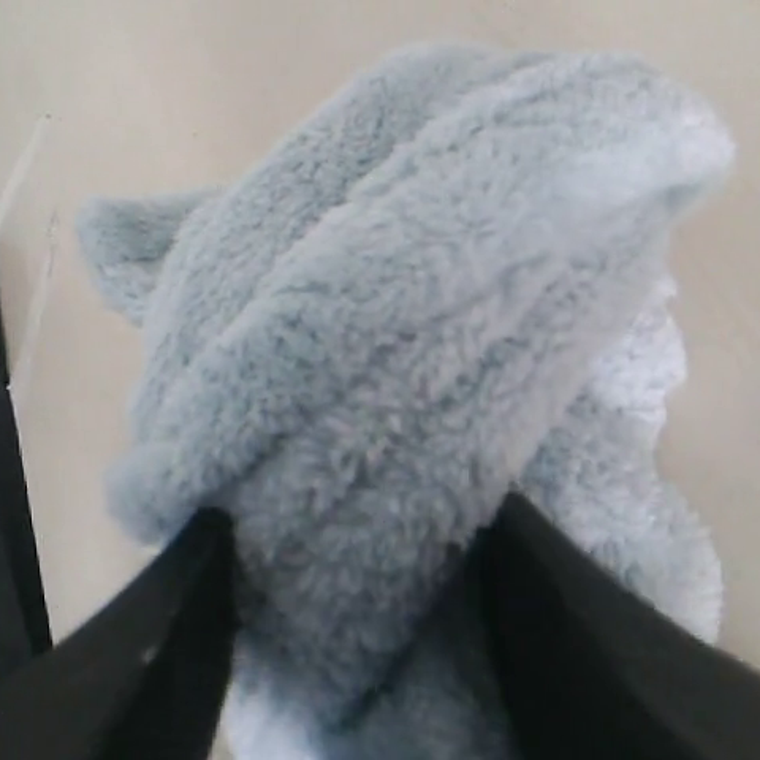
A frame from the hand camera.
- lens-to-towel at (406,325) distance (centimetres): 10.8
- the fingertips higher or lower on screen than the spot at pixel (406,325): lower
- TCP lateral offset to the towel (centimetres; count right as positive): 0.7
